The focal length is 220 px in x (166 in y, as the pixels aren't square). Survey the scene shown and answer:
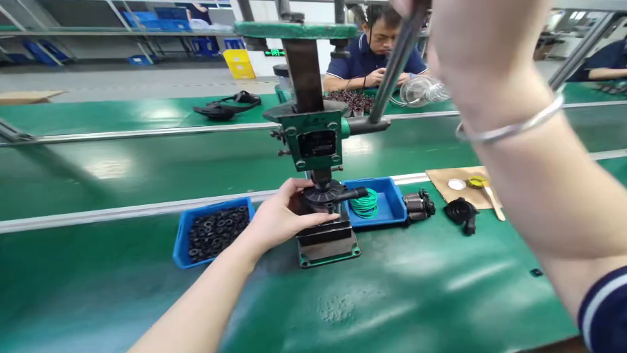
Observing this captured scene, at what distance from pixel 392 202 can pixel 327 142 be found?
31.9 centimetres

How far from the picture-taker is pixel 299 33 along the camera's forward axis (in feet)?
0.427

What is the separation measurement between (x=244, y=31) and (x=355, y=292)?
1.496ft

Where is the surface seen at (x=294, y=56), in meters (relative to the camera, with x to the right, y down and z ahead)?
(-0.013, -0.113, 0.149)

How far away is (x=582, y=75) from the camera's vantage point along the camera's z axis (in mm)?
1302

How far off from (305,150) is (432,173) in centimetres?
46.7

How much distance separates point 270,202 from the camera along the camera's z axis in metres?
0.308

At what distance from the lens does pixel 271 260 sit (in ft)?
1.463

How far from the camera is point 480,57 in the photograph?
83 millimetres

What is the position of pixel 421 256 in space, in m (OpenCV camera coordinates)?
(0.204, 0.200, 0.391)

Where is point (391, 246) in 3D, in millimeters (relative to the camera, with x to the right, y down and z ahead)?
(155, 183, 418)

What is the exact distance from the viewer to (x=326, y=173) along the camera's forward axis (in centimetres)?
27.3

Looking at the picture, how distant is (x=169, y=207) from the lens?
0.573 m

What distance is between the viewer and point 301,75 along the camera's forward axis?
15.9 centimetres

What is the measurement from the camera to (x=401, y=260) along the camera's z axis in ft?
1.290
